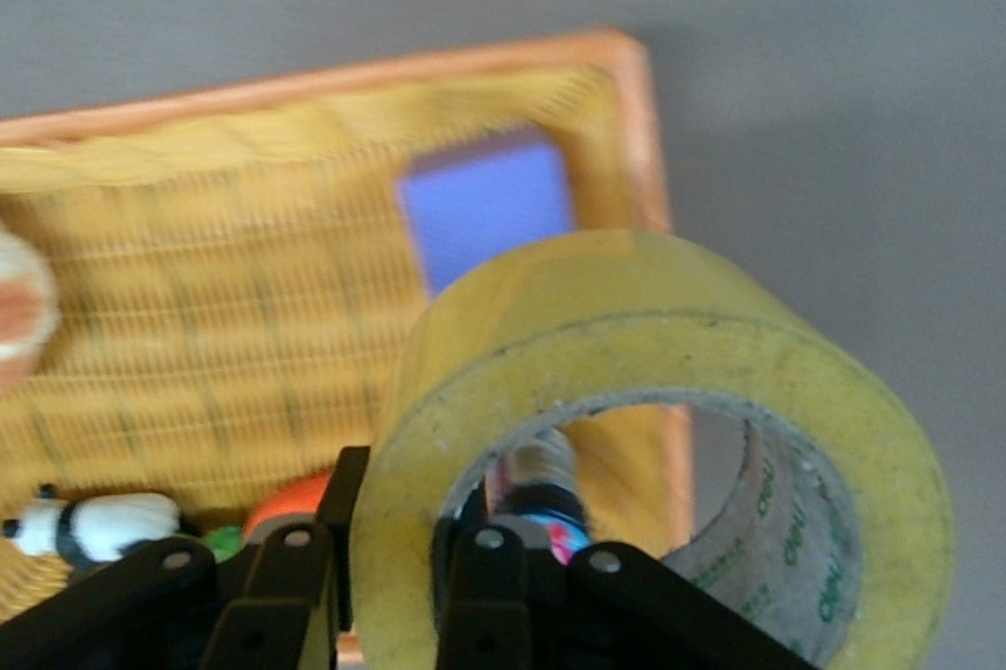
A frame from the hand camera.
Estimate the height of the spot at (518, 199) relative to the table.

2.8 inches.

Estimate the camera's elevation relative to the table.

12.8 inches.

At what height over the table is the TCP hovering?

7.4 inches.

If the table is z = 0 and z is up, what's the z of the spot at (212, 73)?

0.0 inches.

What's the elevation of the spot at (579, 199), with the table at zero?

1.7 inches.

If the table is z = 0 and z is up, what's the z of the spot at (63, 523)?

1.3 inches.

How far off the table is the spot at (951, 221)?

0.0 inches.

